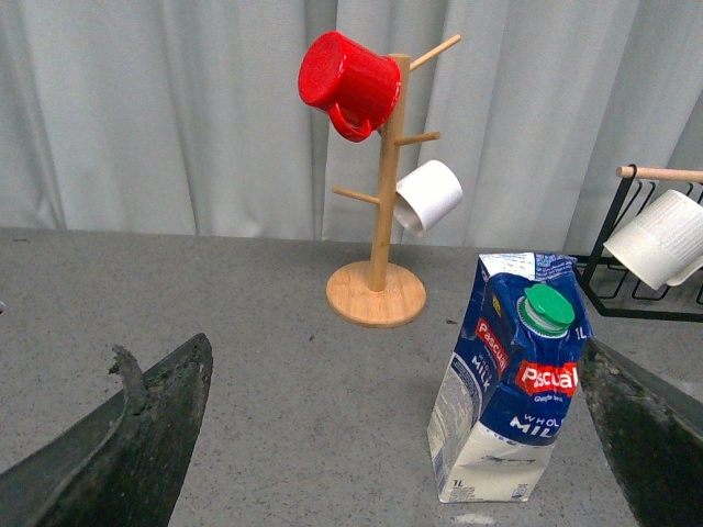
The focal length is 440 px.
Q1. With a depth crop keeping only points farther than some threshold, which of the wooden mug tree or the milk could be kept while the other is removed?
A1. The wooden mug tree.

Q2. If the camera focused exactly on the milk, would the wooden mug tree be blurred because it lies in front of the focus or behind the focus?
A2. Behind the focus.

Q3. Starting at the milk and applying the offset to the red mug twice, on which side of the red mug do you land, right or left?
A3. Left.

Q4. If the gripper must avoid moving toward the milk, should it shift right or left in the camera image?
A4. Left.

